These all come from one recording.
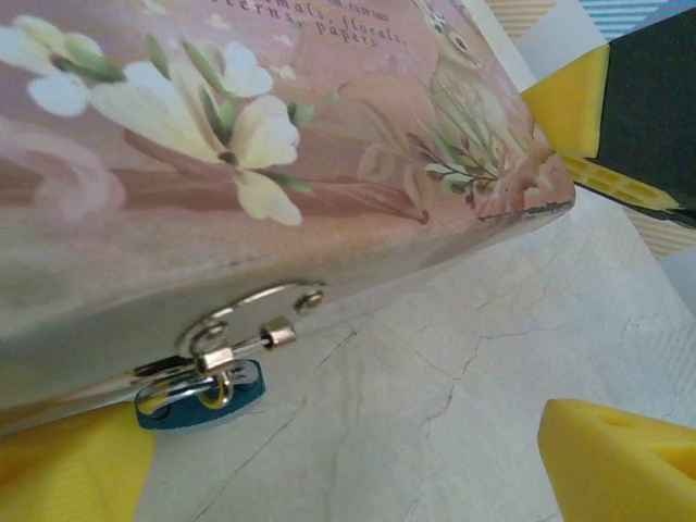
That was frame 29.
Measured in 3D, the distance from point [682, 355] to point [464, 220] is 44.5 cm.
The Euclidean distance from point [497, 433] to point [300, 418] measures 10.3 cm.
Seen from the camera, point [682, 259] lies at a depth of 52.8 cm.
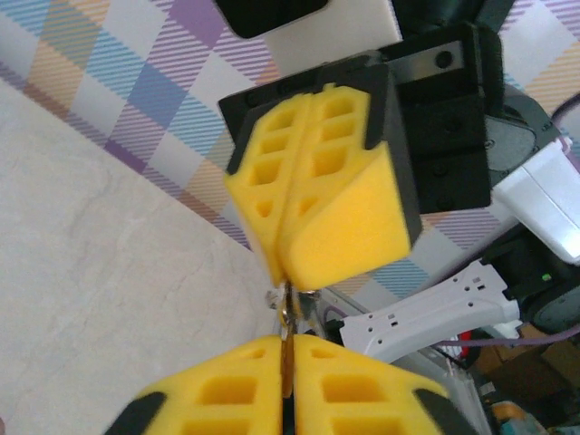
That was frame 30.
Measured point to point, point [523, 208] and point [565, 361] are 310.3 cm apart.
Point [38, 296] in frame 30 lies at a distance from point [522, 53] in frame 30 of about 75.9 cm.
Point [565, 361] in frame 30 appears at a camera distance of 254.5 cm.
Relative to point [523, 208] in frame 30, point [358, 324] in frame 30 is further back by 17.5 cm.
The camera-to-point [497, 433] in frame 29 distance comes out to 19.1 cm.
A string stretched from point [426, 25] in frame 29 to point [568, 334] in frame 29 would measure 23.3 cm.
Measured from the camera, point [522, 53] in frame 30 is 55.3 cm away.
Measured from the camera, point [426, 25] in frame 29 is 11.2 cm away.
